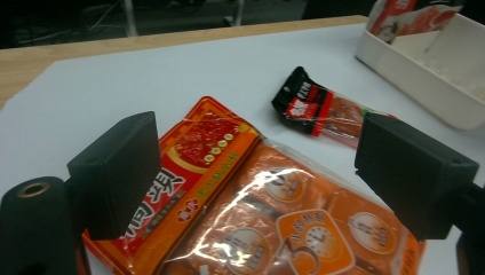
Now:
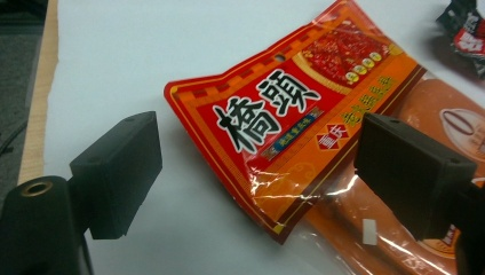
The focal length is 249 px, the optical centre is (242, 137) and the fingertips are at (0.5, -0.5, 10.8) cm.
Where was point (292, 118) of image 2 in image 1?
[162, 202]
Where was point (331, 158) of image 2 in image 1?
[184, 227]
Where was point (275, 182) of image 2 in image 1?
[145, 255]
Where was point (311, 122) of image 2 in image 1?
[176, 201]
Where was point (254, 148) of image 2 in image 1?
[134, 232]
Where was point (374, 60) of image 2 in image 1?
[227, 139]
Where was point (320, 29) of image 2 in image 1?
[190, 123]
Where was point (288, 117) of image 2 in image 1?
[160, 202]
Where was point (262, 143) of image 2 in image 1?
[139, 227]
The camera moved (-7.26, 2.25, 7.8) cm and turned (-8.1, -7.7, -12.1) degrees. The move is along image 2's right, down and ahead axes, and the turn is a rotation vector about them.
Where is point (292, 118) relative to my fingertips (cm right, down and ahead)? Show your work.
Match in image 1: (162, 202)
Lens distortion: small
Corrected for the turn = (162, 202) rotated by (8.1, 7.7, 12.1) degrees = (191, 150)
Parallax in x = 191 - 292 = -101 px
Pixels from centre = 191 - 242 = -51 px
Depth = (focal length * move right - pixels from centre * move ahead) / parallax = (249 * (-7.26) - (-51) * 7.8) / (-101) = (-1807.74 - (-397.8)) / (-101) = -1409.94 / (-101) = 14.0 cm
Right of the camera = (x - centre x) * depth / focal length = (292 - 242) * 14.0 / 249 = 2.8 cm
Down from the camera = (y - centre y) * depth / focal length = (118 - 137) * 14.0 / 249 = -1.1 cm
Offset = (right, down, depth) - fingertips = (2.8, -1.1, 14.0) - (0.5, -0.5, 10.8) = (2.3, -0.6, 3.2) cm
Would the fingertips close on that exact spot? no
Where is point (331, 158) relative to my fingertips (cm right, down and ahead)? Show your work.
Match in image 1: (184, 227)
Lens distortion: small
Corrected for the turn = (184, 227) rotated by (8.1, 7.7, 12.1) degrees = (207, 178)
Parallax in x = 207 - 331 = -124 px
Pixels from centre = 207 - 242 = -35 px
Depth = (focal length * move right - pixels from centre * move ahead) / parallax = (249 * (-7.26) - (-35) * 7.8) / (-124) = (-1807.74 - (-273)) / (-124) = -1534.74 / (-124) = 12.4 cm
Right of the camera = (x - centre x) * depth / focal length = (331 - 242) * 12.4 / 249 = 4.4 cm
Down from the camera = (y - centre y) * depth / focal length = (158 - 137) * 12.4 / 249 = 1.0 cm
Offset = (right, down, depth) - fingertips = (4.4, 1.0, 12.4) - (0.5, -0.5, 10.8) = (3.9, 1.5, 1.6) cm
Would the fingertips close on that exact spot? no
